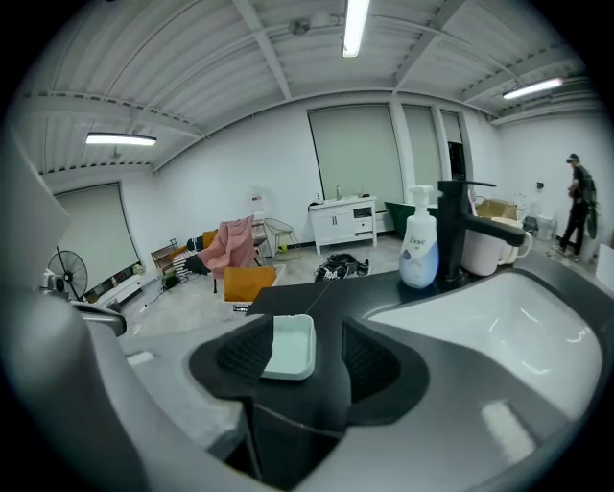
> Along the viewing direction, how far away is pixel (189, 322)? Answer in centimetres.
124.1 cm
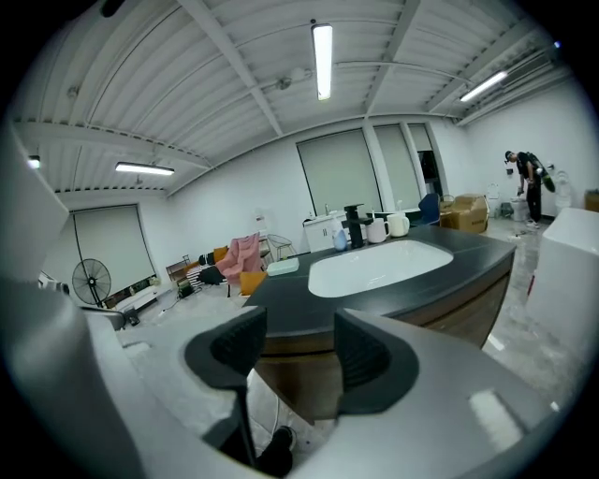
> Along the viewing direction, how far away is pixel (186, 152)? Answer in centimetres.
218.2 cm
